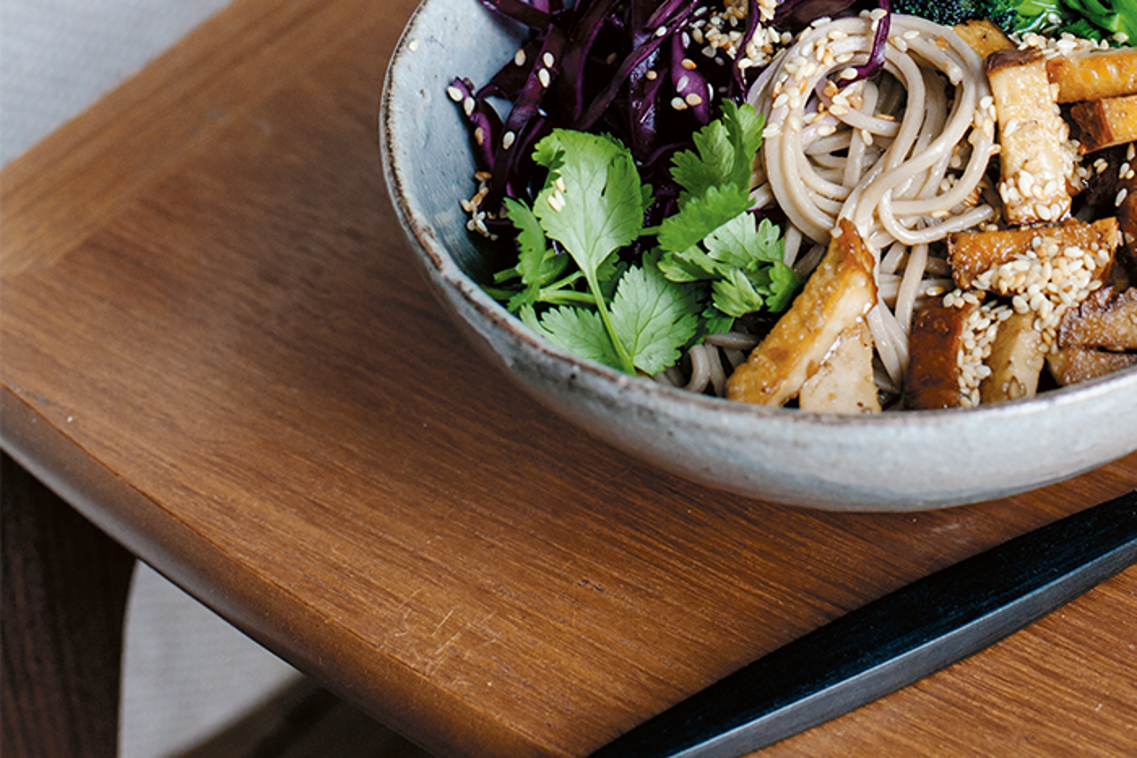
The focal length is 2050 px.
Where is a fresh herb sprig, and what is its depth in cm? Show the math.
Position in the image: (660, 273)
Endpoints: (501, 283), (773, 224)
Size in the image = sqrt((773 - 501)^2 + (283 - 224)^2) = 278 px
Physical size: about 4.9 cm
Distance from the camera = focal length * physical size / size in the image = 2050 * 4.9 / 278 = 36.1 cm
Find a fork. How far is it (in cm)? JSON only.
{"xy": [1087, 546], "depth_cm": 34.6}
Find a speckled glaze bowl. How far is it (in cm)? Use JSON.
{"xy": [877, 439], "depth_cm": 31.5}
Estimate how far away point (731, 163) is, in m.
0.36
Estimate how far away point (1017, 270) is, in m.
0.36
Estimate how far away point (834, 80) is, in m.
0.39
